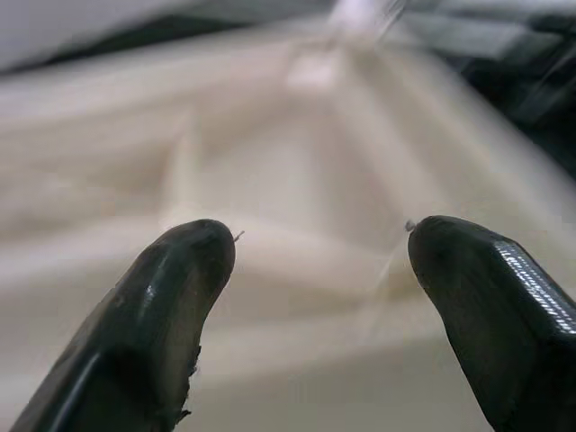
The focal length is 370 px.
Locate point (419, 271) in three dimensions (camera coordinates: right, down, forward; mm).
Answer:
(34, 15, 94)

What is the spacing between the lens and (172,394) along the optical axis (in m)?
0.06

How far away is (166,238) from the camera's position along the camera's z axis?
3.09 inches

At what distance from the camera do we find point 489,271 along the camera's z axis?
0.217 ft

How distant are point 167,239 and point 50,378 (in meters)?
0.03

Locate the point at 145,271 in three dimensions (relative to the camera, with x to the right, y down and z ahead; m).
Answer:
(-0.027, 0.010, 0.065)

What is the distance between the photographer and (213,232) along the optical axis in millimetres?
88

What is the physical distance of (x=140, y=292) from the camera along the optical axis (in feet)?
0.20

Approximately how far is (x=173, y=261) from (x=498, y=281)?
0.06m

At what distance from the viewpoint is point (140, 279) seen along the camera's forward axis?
0.208ft

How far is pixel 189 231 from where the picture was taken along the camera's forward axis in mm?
83

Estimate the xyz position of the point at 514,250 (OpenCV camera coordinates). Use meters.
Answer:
(0.043, 0.007, 0.068)

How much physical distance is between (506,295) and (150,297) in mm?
62

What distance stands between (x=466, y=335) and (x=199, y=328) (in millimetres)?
57

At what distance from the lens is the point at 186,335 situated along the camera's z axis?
6.9 cm

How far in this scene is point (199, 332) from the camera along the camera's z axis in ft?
0.26
